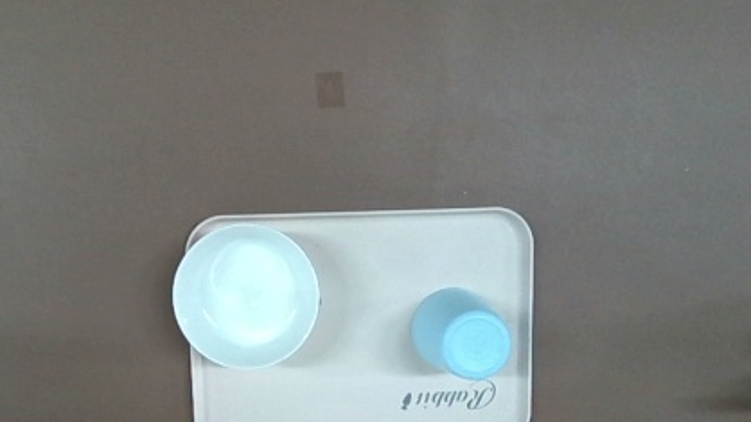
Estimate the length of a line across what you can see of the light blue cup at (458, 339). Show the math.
Real size ~ 6.3 cm
Opposite edges: (437, 367), (485, 304)
Size in pixels = sqrt((485 - 437)**2 + (367 - 304)**2) = 79 px
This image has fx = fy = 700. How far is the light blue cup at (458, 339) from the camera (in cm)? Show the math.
Depth = focal length * real size / size in pixels = 700 * 6.3 / 79 = 55.8 cm
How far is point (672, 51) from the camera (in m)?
0.600
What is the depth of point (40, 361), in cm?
62.5
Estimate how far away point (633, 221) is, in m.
0.619
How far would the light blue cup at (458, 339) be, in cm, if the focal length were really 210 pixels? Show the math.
Depth = focal length * real size / size in pixels = 210 * 6.3 / 79 = 16.7 cm
